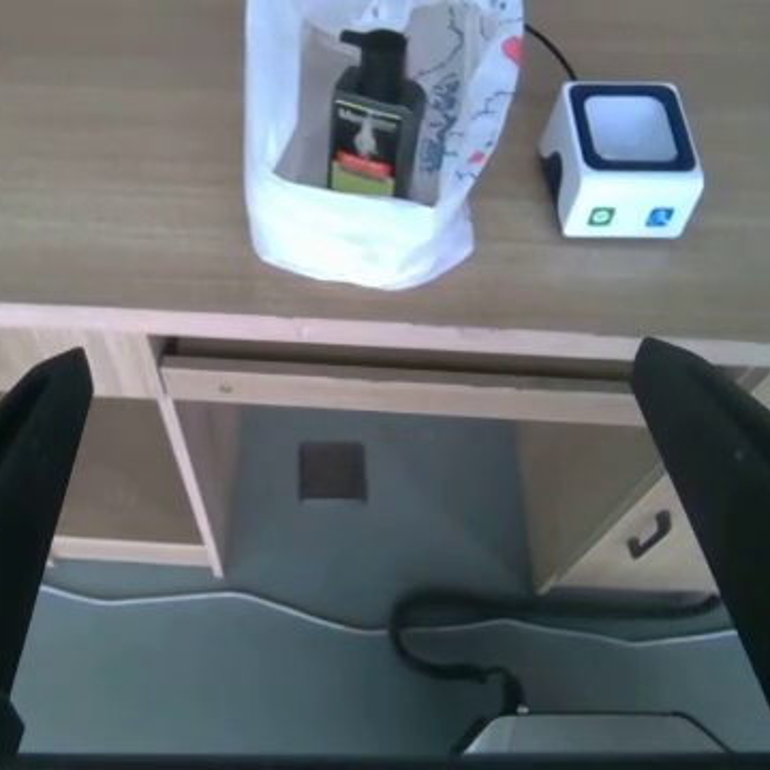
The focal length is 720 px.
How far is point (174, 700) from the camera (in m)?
1.056
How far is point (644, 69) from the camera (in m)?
0.695
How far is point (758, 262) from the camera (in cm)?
55.2
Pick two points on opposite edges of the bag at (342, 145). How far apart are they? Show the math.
True size: about 17.3 cm
Edges: (244, 145), (495, 145)
Size in the image = 495 - 244 = 251 px
